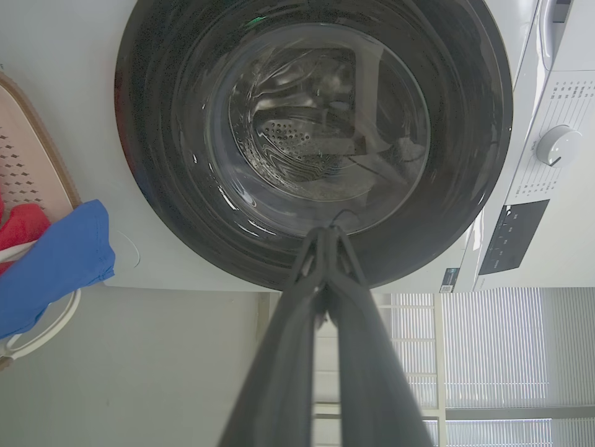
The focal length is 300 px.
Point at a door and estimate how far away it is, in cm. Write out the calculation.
Pixel: (478, 124)
Edge pixels: (122, 144), (508, 144)
Span in pixels = 508 − 122 = 386 px
Real span ≈ 49.0 cm
Depth = focal length × real span / span in pixels = 300 × 49.0 / 386 = 38.1 cm
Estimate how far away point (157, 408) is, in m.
0.828
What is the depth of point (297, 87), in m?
0.424
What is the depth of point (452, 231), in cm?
44.4
